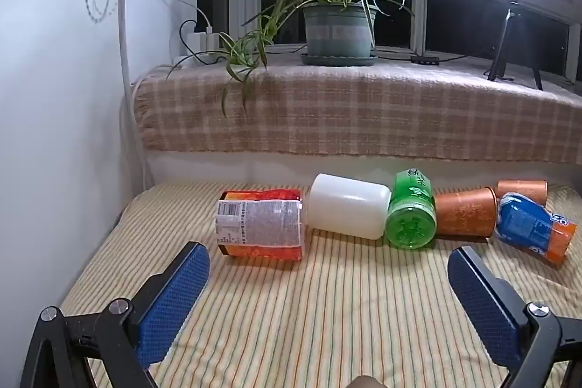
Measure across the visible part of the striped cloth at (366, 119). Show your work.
Actual size ≈ 13.9 cm
Endpoints: (365, 155), (368, 67)
Size in the image = sqrt((368 - 365)^2 + (155 - 67)^2) = 88 px
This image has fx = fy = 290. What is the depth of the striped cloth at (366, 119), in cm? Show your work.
Distance = focal length * actual size / size in the image = 290 * 13.9 / 88 = 45.8 cm
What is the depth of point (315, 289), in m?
0.290
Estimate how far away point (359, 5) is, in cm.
45.0
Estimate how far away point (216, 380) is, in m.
0.180
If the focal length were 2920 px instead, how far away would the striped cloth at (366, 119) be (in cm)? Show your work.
Distance = focal length * actual size / size in the image = 2920 * 13.9 / 88 = 461.2 cm
